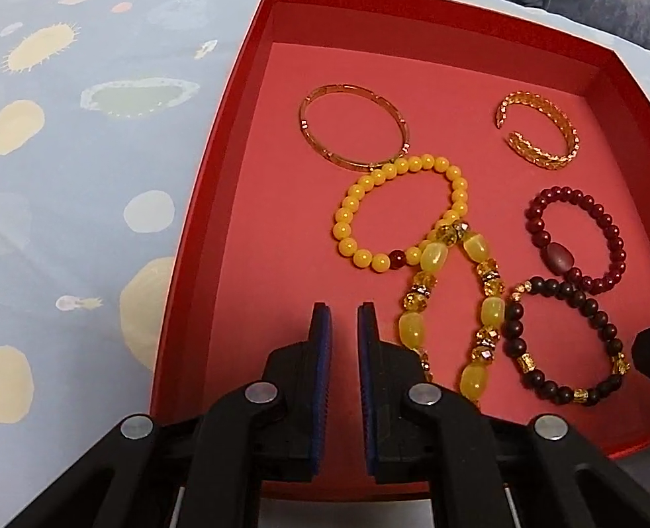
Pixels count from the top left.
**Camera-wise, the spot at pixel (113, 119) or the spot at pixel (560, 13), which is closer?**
The spot at pixel (113, 119)

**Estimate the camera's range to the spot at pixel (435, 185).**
About 19.0 centimeters

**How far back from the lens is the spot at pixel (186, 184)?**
About 17.8 centimeters

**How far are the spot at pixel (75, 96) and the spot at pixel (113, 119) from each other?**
About 4.1 centimeters

